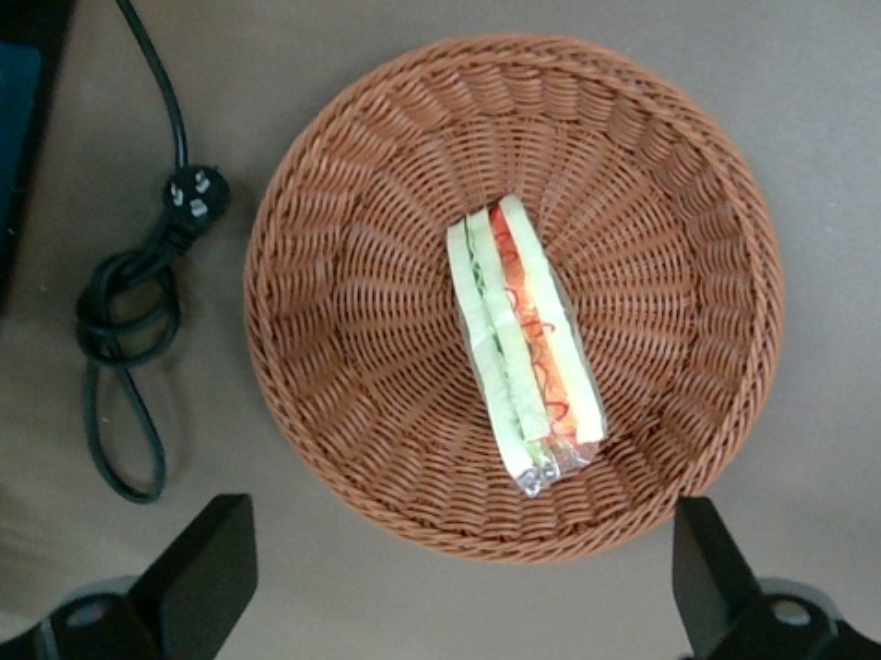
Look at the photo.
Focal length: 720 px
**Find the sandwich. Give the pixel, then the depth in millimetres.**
(x=522, y=343), 348 mm

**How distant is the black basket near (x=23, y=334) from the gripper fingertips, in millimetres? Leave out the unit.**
not in this picture

